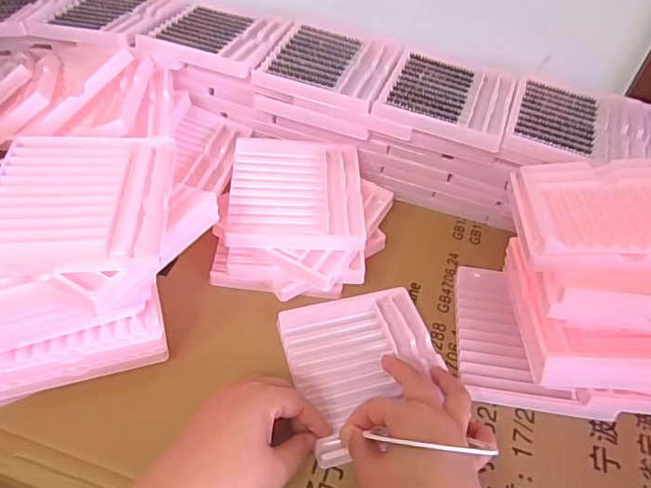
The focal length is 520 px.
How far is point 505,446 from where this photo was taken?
0.432m

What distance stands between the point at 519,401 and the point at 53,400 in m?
0.387

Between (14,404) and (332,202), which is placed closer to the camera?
(14,404)

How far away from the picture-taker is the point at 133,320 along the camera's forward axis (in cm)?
41.6

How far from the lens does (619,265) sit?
0.392 metres

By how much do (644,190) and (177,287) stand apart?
1.395 feet

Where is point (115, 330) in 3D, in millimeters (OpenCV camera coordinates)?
(-166, 68, 409)

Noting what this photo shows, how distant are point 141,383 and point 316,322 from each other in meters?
0.162

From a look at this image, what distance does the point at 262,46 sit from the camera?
580 millimetres

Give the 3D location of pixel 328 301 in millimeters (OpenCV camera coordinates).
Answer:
(3, 56, 511)

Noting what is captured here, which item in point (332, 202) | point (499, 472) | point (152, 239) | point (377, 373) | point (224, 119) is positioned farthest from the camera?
point (224, 119)

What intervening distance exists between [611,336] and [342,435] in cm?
21.7

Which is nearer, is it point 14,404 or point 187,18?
point 14,404

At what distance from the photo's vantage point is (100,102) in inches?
19.43

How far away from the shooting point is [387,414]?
37.8 cm

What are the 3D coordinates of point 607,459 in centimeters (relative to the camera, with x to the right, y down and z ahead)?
(22.8, 17.5, 43.1)

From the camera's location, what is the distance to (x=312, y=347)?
474 mm

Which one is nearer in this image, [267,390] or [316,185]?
[267,390]

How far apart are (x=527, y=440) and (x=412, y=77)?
381 mm

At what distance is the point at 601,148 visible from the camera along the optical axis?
51.9 centimetres

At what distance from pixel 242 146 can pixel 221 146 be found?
0.027 metres

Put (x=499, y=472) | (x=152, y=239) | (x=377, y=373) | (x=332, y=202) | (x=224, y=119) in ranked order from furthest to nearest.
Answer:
(x=224, y=119)
(x=332, y=202)
(x=377, y=373)
(x=499, y=472)
(x=152, y=239)

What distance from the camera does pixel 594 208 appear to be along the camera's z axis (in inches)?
17.20
